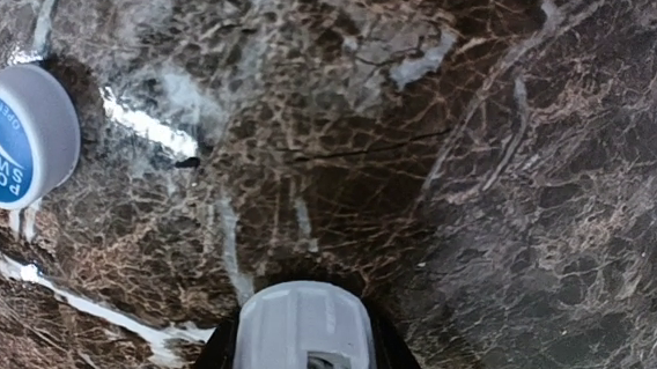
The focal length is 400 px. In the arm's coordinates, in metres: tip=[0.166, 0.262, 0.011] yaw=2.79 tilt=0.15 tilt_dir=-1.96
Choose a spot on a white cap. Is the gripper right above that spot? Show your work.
White cap: pixel (13, 127)
Where the gripper would land: (306, 329)
Offset right in the picture ≈ -0.057 m
Offset up in the picture ≈ 0.060 m
Picture right, in the arm's axes = (cos(yaw), sin(yaw)) = (cos(2.79), sin(2.79)) = (-0.939, 0.344)
Picture up, in the arm's axes = (-sin(yaw), cos(yaw)) = (-0.344, -0.939)
Move = offset right · picture right + offset up · picture up = -0.057 · (-0.939, 0.344) + 0.060 · (-0.344, -0.939) = (0.033, -0.076) m
New position = tip + move = (0.166, 0.262) + (0.033, -0.076) = (0.199, 0.186) m
Distance to move = √(0.033² + (-0.076)²) = 0.083 m
Lined up (within 0.02 m)? 0.083 ≥ 0.02, so no
